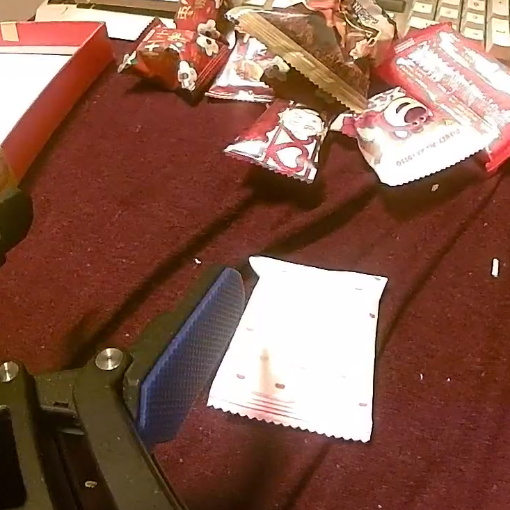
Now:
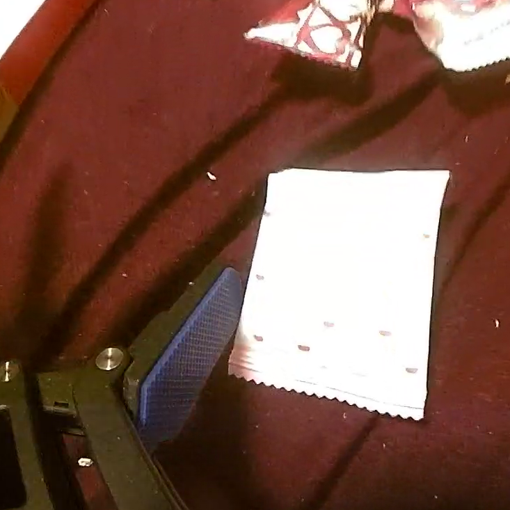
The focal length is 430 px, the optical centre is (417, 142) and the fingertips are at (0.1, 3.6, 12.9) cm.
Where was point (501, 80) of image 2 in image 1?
[427, 189]
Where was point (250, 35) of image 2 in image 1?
[227, 149]
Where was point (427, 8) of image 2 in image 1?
[369, 132]
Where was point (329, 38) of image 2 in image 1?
[291, 156]
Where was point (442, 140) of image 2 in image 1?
[378, 239]
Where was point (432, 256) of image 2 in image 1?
[375, 327]
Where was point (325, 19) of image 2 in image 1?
[288, 139]
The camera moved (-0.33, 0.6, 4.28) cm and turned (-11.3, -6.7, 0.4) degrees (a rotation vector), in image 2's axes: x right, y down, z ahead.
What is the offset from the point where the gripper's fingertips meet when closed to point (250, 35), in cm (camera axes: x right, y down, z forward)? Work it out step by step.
Same point in image 1: (227, 149)
Lens distortion: too large to triangulate
Depth by eye ≈ 14.4 cm
Right of the camera ≈ -6.0 cm
Down from the camera ≈ -3.9 cm
Offset = (right, down, depth) − fingertips = (-6.0, -3.9, 14.4) − (0.1, 3.6, 12.9) = (-6.1, -7.5, 1.5) cm
Between the fingers? no
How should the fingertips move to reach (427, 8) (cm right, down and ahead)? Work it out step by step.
Same point in image 1: (369, 132)
Lens distortion: too large to triangulate
Depth by eye ≈ 15.8 cm
Right of the camera ≈ 0.4 cm
Down from the camera ≈ -5.1 cm
Offset = (right, down, depth) − fingertips = (0.4, -5.1, 15.8) − (0.1, 3.6, 12.9) = (0.3, -8.7, 2.9) cm
Between the fingers? no
